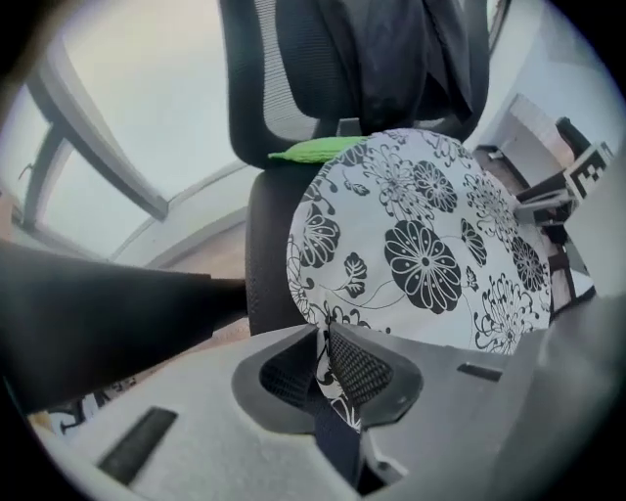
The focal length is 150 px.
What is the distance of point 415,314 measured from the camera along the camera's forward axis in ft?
0.40

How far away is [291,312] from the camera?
12.0 cm

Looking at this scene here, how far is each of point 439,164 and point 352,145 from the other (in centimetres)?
13.3

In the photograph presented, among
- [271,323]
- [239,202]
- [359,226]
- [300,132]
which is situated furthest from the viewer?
[239,202]

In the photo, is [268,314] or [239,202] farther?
[239,202]

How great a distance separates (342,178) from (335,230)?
6.0cm

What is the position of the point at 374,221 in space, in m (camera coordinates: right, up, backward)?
(0.060, 0.029, -0.145)

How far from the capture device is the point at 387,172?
16.2 centimetres

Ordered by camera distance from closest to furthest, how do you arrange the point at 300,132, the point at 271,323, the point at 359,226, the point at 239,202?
the point at 271,323 → the point at 359,226 → the point at 300,132 → the point at 239,202

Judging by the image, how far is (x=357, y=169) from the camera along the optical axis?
15.2cm

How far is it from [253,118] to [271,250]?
0.17 m

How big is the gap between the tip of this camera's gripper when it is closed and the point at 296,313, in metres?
0.03

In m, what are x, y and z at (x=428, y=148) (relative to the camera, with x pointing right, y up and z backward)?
(0.161, 0.145, -0.156)

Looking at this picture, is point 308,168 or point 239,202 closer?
point 308,168

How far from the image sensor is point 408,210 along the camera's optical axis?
153 millimetres

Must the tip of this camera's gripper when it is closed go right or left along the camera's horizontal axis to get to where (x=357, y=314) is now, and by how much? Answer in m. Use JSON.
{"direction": "right", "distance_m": 0.028}

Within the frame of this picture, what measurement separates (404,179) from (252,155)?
0.714 ft

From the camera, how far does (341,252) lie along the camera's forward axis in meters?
0.13

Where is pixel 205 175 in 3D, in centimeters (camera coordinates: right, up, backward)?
(-62.5, 42.2, -67.5)

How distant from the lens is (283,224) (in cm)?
15.9

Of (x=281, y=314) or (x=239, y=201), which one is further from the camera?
(x=239, y=201)

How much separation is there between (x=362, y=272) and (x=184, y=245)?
2.807 feet

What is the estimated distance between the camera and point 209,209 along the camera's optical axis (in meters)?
0.62

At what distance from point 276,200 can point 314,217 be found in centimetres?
7.0

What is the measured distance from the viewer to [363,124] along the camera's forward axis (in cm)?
17.6

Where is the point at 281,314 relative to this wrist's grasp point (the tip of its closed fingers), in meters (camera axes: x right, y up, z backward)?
(-0.038, -0.003, -0.010)
